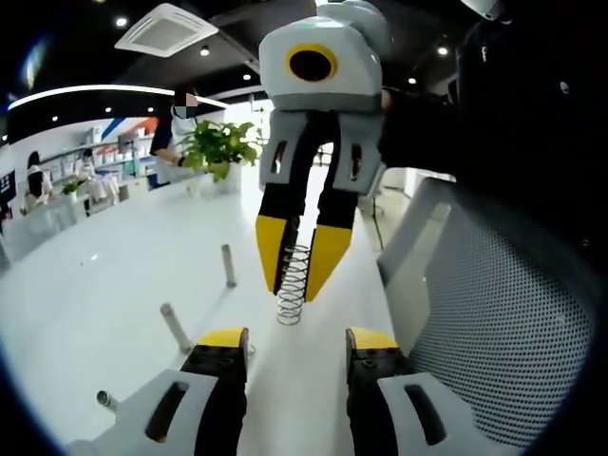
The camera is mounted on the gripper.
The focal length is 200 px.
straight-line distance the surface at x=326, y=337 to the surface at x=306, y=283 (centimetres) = 10.4
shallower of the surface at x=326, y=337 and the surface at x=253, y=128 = surface at x=326, y=337
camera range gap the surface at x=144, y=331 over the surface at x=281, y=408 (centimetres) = 4.4
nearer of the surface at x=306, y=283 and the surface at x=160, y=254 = surface at x=306, y=283
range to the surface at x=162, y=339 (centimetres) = 15.3
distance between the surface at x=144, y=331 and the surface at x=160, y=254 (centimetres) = 19.9
